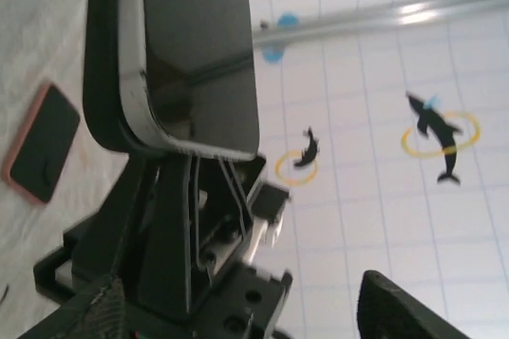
From fingertips to the pink-rimmed case located at (39, 155), what's the distance (inches)? Reply in plain English.
Distance is 16.2 in.
